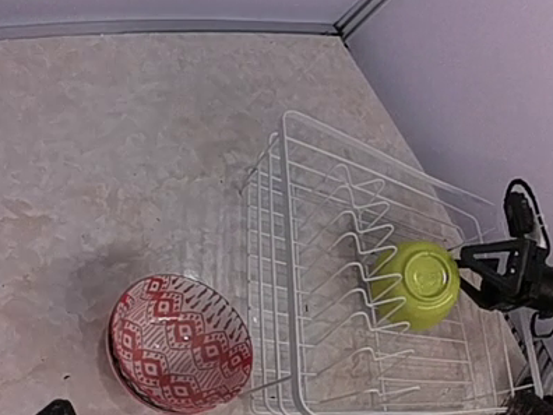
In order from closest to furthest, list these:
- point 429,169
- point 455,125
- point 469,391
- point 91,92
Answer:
1. point 91,92
2. point 469,391
3. point 455,125
4. point 429,169

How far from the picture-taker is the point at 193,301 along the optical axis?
41.3 cm

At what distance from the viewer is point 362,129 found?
793mm

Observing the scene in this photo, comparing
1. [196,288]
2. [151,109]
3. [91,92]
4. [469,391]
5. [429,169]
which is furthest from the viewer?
[429,169]

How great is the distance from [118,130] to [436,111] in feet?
1.99

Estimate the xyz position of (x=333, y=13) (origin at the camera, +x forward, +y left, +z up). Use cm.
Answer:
(89.8, -10.9, 37.4)

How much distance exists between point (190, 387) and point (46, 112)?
0.31 meters

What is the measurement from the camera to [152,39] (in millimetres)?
603

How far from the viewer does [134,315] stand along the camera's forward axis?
0.39 m

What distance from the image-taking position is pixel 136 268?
45.3 cm

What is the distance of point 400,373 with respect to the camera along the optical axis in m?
0.59

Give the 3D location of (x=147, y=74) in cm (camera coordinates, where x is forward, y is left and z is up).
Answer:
(57.0, 15.7, 16.0)

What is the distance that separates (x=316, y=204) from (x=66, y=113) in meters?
0.33

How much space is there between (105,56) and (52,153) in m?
0.16

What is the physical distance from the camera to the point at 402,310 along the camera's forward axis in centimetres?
54.3

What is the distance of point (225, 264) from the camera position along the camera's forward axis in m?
0.52

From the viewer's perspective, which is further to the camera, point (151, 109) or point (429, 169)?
point (429, 169)

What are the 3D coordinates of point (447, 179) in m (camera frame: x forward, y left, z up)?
(0.896, -0.324, 0.051)

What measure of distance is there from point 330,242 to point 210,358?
0.27 m

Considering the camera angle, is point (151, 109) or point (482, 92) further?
point (482, 92)

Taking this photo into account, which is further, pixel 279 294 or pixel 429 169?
pixel 429 169

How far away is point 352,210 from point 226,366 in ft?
1.13

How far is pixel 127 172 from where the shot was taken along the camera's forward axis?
1.620 ft
